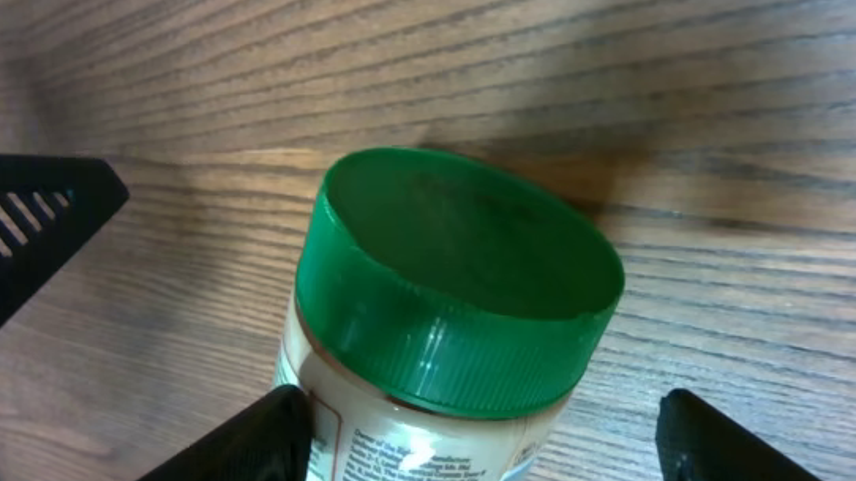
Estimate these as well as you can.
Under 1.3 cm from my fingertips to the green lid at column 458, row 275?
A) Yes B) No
B
